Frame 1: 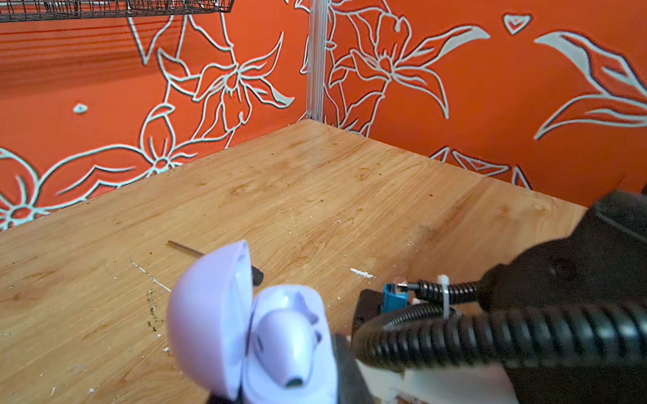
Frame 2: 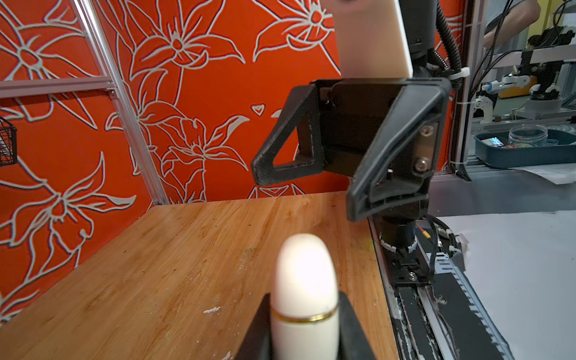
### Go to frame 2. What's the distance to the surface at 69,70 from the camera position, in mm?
639

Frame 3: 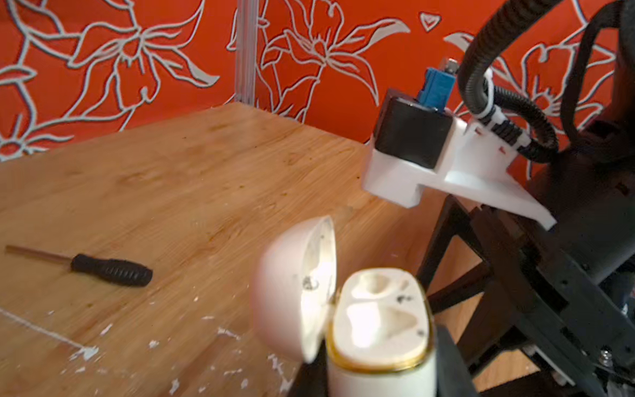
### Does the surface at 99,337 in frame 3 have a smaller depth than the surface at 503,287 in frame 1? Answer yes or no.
No

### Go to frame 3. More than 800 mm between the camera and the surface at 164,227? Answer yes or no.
No

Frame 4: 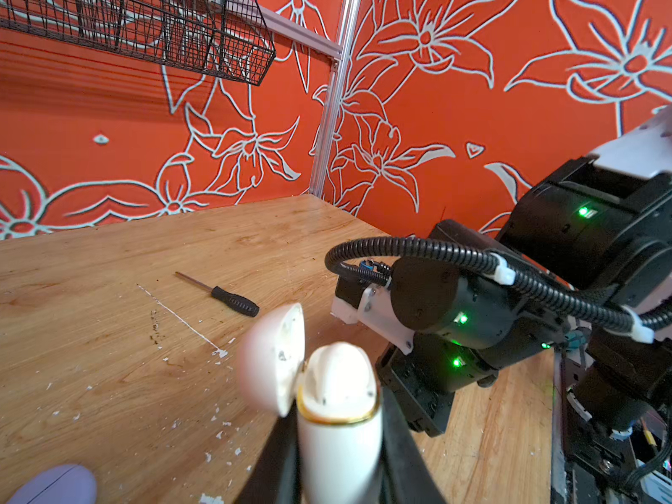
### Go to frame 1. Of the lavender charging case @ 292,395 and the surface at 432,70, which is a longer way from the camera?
surface at 432,70

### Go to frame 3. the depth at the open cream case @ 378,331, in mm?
72

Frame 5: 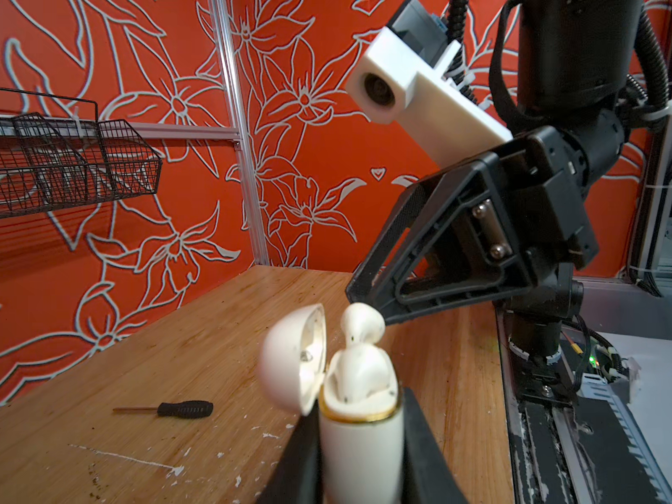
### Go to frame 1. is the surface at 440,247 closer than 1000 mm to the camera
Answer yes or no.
Yes

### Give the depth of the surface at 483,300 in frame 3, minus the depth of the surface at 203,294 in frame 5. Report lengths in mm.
-669

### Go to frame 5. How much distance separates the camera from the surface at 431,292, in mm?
133

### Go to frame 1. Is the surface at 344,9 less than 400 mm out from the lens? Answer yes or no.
No

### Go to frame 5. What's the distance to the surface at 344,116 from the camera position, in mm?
756

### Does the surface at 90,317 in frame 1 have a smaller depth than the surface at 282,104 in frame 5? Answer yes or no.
Yes

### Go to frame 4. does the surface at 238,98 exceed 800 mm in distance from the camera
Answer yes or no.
No

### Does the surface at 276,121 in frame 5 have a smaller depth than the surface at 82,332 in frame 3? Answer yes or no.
No

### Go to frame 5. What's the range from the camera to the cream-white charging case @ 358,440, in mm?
65

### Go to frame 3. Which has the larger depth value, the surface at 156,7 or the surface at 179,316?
surface at 156,7

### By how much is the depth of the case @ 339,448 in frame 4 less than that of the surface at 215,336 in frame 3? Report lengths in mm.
288

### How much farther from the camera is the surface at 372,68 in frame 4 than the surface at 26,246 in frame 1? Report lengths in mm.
360

